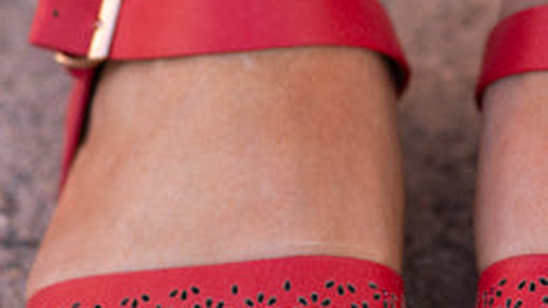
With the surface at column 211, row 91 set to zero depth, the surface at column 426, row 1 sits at 161 millimeters.
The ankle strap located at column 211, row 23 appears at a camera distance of 577 millimeters.
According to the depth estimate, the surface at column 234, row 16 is 577 millimeters from the camera.
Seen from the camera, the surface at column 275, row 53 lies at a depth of 578 millimeters.
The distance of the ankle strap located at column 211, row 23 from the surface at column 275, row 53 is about 17 millimeters.
